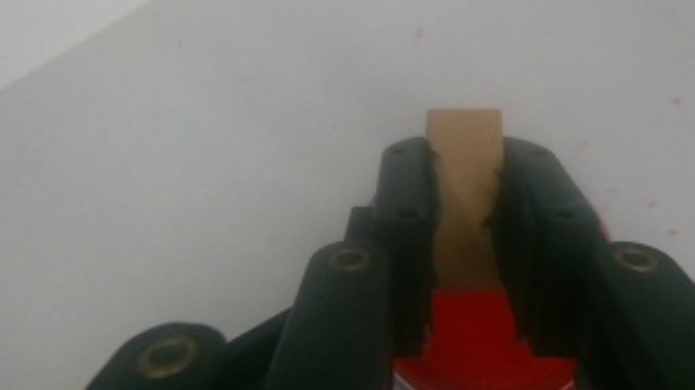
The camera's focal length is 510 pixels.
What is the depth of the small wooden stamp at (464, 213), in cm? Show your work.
True size ≈ 3.8 cm
Endpoints: (464, 110), (464, 289)
Size in the image = 289 - 110 = 179 px
Distance = focal length · true size / size in the image = 510 · 3.8 / 179 = 10.8 cm
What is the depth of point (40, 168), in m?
0.15
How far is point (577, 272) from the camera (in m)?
0.08
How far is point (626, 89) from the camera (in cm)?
19.3
